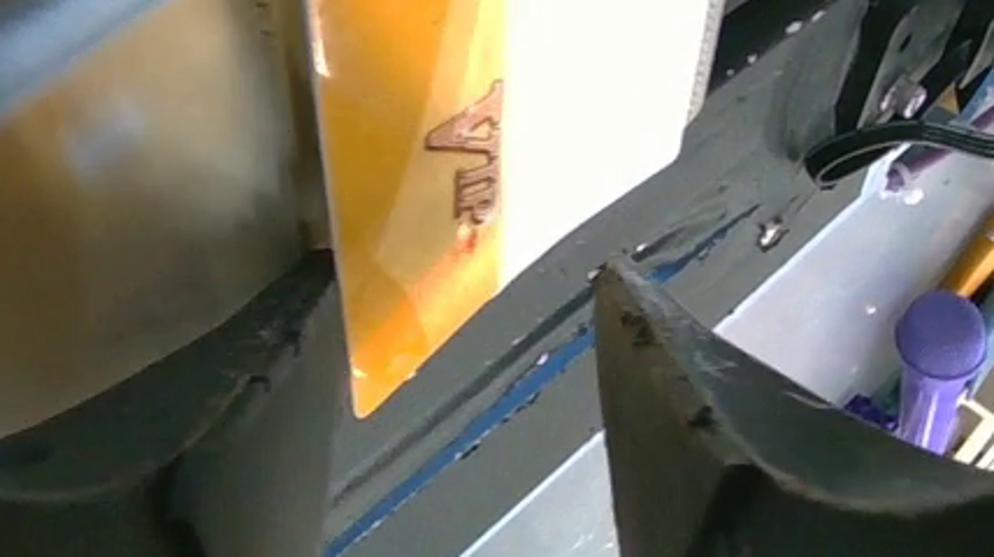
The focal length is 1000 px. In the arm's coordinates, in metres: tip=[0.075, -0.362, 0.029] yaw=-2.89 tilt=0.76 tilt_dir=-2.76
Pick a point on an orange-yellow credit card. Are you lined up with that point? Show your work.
Orange-yellow credit card: at (505, 73)
Where the gripper would land if it went straight down: (444, 251)
Gap right in the picture ≈ 0.013 m
Gap up in the picture ≈ 0.028 m
Picture right, in the arm's axes = (cos(yaw), sin(yaw)) = (cos(-2.89), sin(-2.89)) = (-0.969, -0.249)
Picture up, in the arm's axes = (-sin(yaw), cos(yaw)) = (0.249, -0.969)
Move = gap right · picture right + gap up · picture up = 0.013 · (-0.969, -0.249) + 0.028 · (0.249, -0.969) = (-0.006, -0.030) m
Goal = tip + move = (0.075, -0.362) + (-0.006, -0.030) = (0.069, -0.392) m
Length of the move = √((-0.006)² + (-0.030)²) = 0.031 m
Lined up (within 0.02 m)? 0.031 ≥ 0.02, so no
